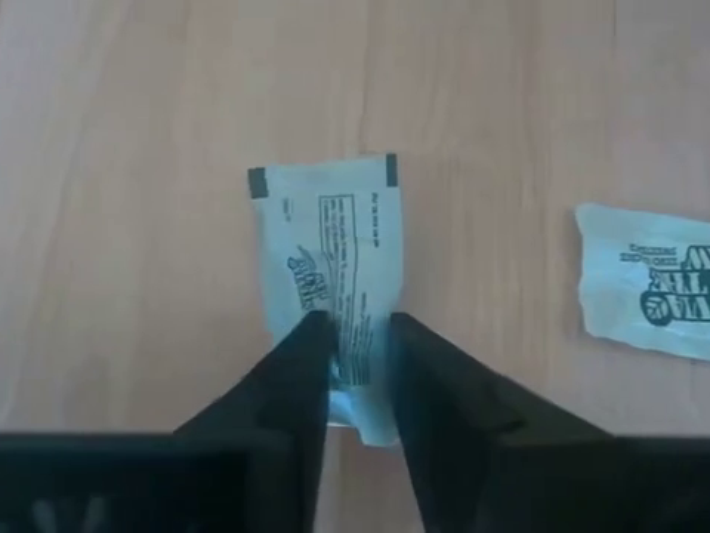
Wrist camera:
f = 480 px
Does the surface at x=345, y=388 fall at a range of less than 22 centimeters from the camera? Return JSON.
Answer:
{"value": true}
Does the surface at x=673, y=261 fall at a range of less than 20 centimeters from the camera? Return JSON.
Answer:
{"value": true}
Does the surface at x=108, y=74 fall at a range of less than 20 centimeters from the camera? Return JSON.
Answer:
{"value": true}
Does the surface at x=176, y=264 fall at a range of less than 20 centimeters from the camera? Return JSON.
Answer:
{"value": true}
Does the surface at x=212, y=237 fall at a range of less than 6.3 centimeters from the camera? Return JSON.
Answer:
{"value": false}
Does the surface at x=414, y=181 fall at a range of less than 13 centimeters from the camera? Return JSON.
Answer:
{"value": true}
